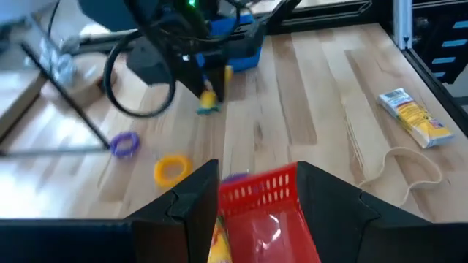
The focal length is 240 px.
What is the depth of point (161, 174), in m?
0.32
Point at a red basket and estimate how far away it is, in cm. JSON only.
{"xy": [270, 238], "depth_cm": 25.3}
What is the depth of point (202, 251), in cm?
7.8
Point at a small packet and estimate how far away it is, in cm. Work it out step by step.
Position in the image: (428, 131)
Edges: (389, 92), (441, 144)
Size in the image = √((441 - 389)² + (144 - 92)²) = 74 px
Real size ≈ 9.5 cm
Distance = focal length × real size / size in the image = 240 × 9.5 / 74 = 30.8 cm
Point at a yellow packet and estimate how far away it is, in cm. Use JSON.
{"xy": [220, 251], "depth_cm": 22.1}
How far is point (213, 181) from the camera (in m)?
0.09
